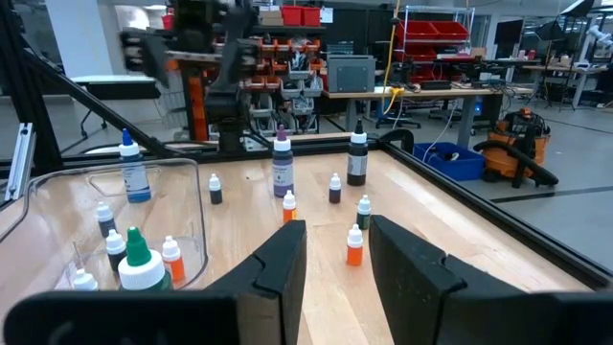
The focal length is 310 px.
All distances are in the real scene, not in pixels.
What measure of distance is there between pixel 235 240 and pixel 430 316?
370 mm

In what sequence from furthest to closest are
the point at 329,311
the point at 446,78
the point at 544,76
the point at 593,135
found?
the point at 544,76 > the point at 593,135 > the point at 446,78 > the point at 329,311

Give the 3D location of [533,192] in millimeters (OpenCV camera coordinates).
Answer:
(1756, 144, 2390)

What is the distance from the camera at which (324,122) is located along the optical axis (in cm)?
265.2

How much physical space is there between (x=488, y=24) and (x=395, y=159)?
4.662 meters

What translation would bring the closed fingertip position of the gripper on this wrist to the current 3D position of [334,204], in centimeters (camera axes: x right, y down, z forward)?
(3.2, 3.2, 39.6)

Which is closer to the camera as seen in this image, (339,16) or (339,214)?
(339,214)

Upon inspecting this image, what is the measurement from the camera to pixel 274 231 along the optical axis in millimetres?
429

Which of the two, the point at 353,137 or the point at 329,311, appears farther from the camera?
the point at 353,137

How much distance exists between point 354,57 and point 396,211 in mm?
1849

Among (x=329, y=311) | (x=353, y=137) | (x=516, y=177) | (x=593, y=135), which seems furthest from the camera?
(x=593, y=135)

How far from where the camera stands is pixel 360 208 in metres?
0.426

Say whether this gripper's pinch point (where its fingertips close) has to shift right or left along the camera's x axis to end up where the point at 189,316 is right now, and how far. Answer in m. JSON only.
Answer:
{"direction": "left", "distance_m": 0.024}

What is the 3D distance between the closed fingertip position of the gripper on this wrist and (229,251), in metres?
0.308

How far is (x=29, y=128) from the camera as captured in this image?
57.8 centimetres

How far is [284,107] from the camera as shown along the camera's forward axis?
2240 mm

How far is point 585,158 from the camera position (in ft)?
10.069

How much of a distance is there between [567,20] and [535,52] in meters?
0.514

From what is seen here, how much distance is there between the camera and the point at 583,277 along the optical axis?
0.327 m

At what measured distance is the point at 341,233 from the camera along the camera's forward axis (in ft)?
1.387

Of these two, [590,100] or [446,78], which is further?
[590,100]

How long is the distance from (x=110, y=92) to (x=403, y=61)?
2.801 m

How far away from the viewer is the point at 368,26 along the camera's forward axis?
3.405 meters

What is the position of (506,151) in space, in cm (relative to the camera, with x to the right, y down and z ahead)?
(161.4, -17.8, 251.0)

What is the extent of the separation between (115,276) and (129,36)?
0.977 feet

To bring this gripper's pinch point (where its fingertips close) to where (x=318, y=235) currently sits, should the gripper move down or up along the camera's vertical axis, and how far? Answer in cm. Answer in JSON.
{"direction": "down", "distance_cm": 6.5}

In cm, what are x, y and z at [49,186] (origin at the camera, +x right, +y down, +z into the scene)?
(-48.7, 2.4, 57.4)
